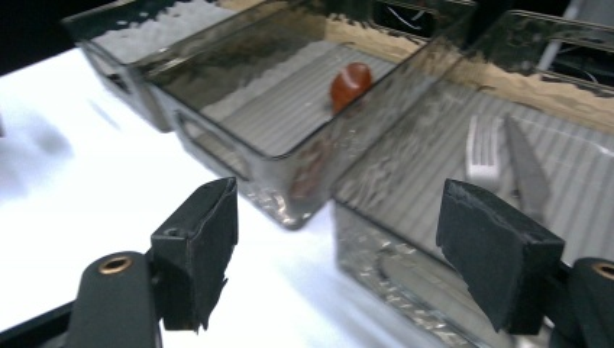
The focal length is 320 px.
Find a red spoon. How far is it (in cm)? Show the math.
Position in the image: (351, 83)
Opposite edges: (330, 98), (368, 68)
Apparent span = √((368 - 330)² + (98 - 68)²) = 48 px
Actual span ≈ 5.0 cm
Depth = focal length × actual span / apparent span = 320 × 5.0 / 48 = 33.3 cm
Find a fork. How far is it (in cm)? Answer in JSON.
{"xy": [481, 148], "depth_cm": 26.5}
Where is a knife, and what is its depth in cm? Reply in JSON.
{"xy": [529, 170], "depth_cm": 24.5}
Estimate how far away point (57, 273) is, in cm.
22.3
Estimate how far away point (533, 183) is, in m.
0.237
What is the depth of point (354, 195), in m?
0.185
